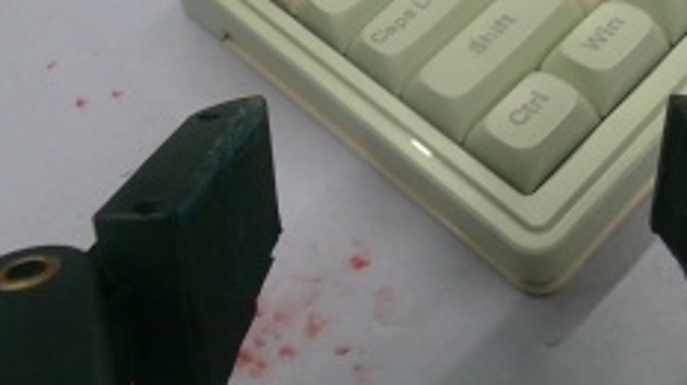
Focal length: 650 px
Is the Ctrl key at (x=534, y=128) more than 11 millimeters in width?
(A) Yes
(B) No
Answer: (A)
